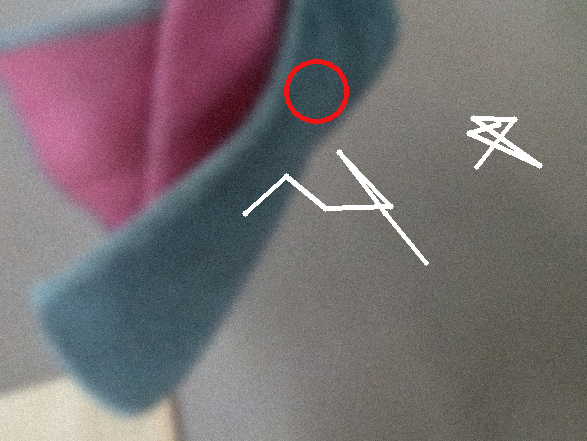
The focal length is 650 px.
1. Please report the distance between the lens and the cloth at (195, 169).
13.6 cm
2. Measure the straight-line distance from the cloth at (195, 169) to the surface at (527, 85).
50.3 cm
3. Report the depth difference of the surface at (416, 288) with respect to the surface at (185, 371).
32.8 cm
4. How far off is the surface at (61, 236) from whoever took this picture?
54.5 cm
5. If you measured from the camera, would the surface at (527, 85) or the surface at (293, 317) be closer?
the surface at (293, 317)
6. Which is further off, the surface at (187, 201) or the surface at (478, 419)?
the surface at (478, 419)
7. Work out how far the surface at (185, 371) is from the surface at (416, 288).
34.7 cm
